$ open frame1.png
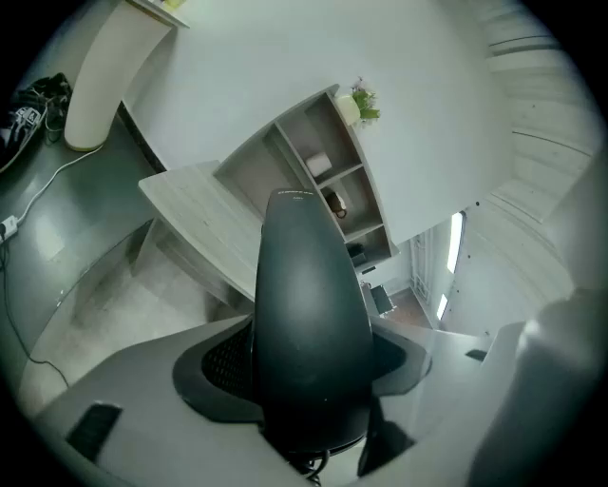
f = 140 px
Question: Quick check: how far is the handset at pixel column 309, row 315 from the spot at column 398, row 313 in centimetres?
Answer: 604.1 cm

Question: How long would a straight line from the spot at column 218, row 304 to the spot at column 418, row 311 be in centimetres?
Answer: 598.5 cm

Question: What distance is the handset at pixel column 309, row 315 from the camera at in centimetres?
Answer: 8.1 cm

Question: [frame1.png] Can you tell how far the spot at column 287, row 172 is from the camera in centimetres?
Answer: 65.7 cm

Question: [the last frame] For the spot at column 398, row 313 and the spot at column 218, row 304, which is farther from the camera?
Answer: the spot at column 398, row 313

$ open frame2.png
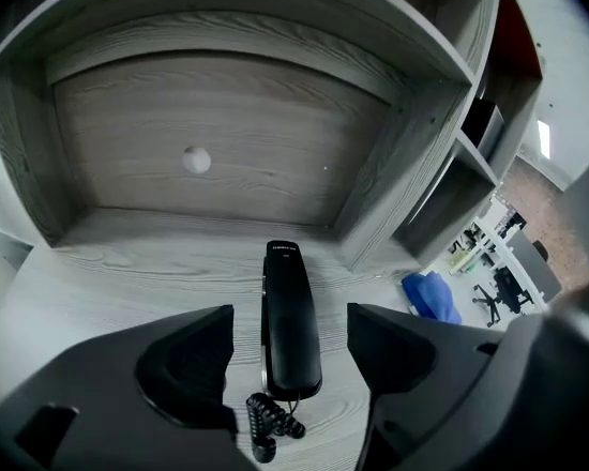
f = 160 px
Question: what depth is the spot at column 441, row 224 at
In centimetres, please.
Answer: 33.2 cm

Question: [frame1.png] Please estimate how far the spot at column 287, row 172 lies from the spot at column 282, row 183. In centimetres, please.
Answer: 5.8 cm

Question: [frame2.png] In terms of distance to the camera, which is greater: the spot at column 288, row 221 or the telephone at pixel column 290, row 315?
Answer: the spot at column 288, row 221

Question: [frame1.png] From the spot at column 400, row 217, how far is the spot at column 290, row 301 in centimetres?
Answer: 96.2 cm

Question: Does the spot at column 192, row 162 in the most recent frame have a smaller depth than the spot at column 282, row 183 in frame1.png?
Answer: yep

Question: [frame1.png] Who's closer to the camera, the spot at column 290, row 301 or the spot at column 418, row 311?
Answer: the spot at column 290, row 301

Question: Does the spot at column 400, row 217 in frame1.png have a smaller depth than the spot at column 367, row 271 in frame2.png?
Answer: nope

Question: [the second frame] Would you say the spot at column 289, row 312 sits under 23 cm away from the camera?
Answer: yep

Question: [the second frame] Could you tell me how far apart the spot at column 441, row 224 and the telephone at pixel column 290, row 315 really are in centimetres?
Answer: 43.8 cm

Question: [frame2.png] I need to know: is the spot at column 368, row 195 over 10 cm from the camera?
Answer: yep

